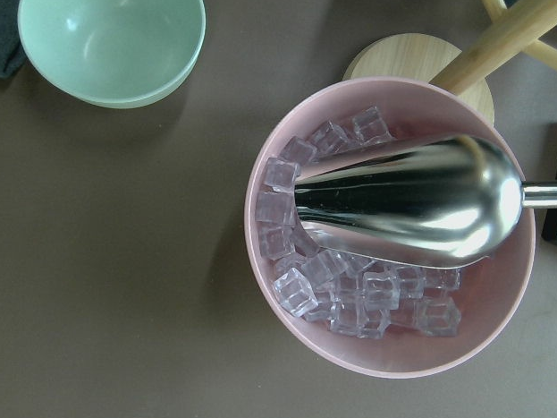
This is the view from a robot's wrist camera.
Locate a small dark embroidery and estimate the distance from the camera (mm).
not in frame

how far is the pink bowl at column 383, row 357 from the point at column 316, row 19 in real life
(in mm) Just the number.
304

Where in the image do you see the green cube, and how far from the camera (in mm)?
no green cube in this image

